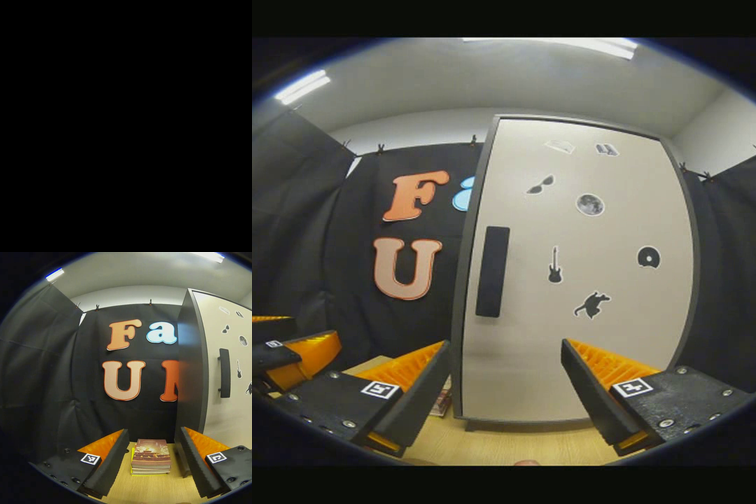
What distance is there between the spot at (73,448) and the spot at (222,356)? [centimeters]
109.5 cm
What distance is there between the spot at (182,410) and the spot at (62,412)? [centimeters]
81.4 cm
What distance is there between the spot at (103,331) and the spot at (153,345)? [centimeters]
47.1 cm
What's the depth to the spot at (182,410)? [centimeters]
47.0 cm
am i right that the spot at (237,417) is further from camera than the spot at (62,412)
no
Give me the difference in range between the spot at (103,331) and the spot at (153,345), the first being farther. [centimeters]
12.6 cm
